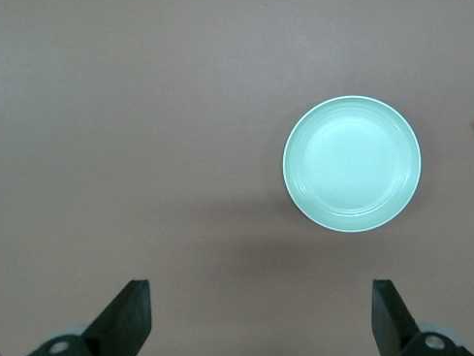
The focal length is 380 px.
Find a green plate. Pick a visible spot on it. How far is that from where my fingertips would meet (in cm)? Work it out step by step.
Where the fingertips would meet: at (262, 288), depth ≈ 16.4 cm
Green plate: at (353, 153), depth ≈ 55.6 cm
Ahead = object depth - fingertip depth = 55.6 - 16.4 = 39.2 cm
Right of the fingertips ≈ 11.0 cm
Down from the fingertips ≈ -5.1 cm
Total distance = √(ahead² + right² + down²) = √(39.2² + 11.0² + (-5.1)²) = 41.0 cm
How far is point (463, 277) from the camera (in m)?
0.571
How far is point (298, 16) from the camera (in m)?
0.550
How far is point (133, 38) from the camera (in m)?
0.561
